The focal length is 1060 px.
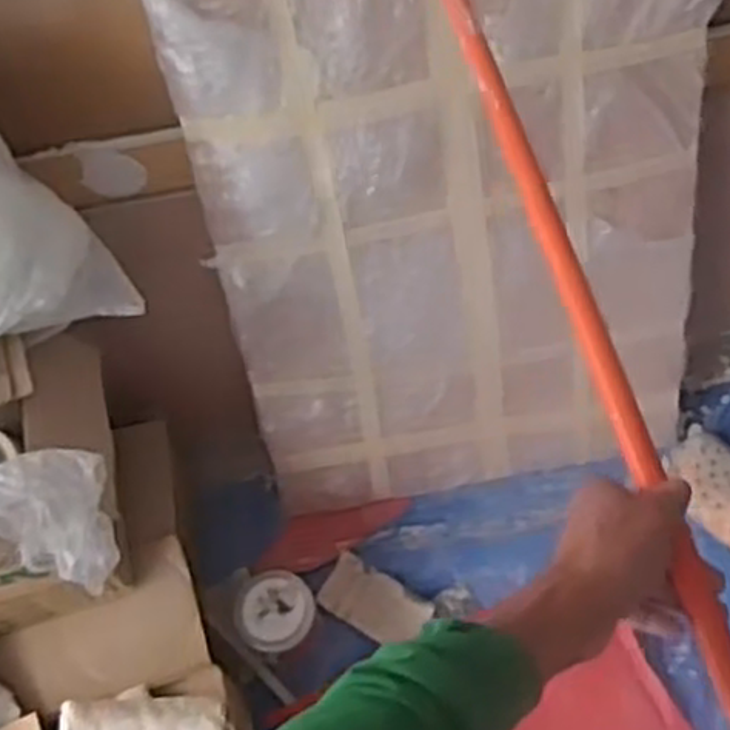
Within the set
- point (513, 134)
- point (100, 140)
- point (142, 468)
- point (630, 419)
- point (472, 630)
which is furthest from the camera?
point (142, 468)

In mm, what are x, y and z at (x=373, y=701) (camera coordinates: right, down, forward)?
(4, 149, 477)

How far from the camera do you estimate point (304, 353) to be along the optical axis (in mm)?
1403

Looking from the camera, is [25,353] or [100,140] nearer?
[25,353]

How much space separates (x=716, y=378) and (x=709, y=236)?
0.860 ft

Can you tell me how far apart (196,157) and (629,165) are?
1.682ft

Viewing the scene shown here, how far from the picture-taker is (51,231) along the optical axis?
1.083 metres

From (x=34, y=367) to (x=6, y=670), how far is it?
0.410 metres

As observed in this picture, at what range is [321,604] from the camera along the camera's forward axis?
60.36 inches

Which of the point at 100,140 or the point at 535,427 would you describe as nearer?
the point at 100,140

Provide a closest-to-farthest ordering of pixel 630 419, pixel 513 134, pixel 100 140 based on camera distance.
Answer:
pixel 630 419 < pixel 513 134 < pixel 100 140

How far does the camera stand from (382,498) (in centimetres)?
159.4

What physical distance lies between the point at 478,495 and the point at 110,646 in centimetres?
57.7

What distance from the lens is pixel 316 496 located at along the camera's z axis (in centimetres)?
157.8

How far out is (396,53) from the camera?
1.126 metres

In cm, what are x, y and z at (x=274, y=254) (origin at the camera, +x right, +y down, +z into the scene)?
(-10.8, -13.4, 128.0)

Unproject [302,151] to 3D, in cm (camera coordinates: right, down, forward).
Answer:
(-7.0, -24.0, 118.2)

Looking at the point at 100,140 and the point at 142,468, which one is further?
the point at 142,468

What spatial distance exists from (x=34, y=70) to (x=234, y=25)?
0.244 metres

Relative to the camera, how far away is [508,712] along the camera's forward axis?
0.508 meters

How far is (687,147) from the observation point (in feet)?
4.095

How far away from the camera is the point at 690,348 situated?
1657mm

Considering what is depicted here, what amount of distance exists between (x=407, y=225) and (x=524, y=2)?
30.2cm
